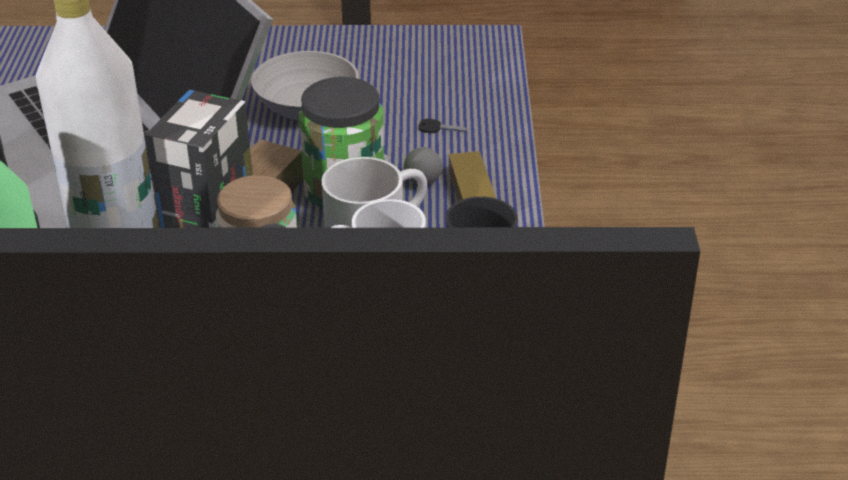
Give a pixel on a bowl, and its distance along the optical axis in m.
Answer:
[294, 77], 1.629 m

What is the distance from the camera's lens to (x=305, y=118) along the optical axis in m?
1.383

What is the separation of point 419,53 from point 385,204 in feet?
1.619

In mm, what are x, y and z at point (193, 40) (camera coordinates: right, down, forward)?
(-264, -228, 1507)

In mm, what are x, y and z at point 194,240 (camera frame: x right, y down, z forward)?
(-115, 0, 660)

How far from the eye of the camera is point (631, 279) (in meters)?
0.662

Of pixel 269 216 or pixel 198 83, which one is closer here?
pixel 269 216

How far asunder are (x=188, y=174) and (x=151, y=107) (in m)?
0.307

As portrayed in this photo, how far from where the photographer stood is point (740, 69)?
3.288 m

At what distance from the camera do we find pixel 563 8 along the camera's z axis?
354.4 cm

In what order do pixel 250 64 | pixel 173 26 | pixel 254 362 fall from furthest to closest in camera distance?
pixel 173 26
pixel 250 64
pixel 254 362

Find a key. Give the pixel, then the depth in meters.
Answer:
(436, 126), 1.563 meters

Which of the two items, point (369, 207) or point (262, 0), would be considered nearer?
point (369, 207)

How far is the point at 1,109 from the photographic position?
1.581 meters

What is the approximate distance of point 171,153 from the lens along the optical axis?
1.278 meters

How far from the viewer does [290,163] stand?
4.737 feet

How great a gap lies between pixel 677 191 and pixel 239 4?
1.631m

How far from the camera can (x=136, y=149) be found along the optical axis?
49.38 inches

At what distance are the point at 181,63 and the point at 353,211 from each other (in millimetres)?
338
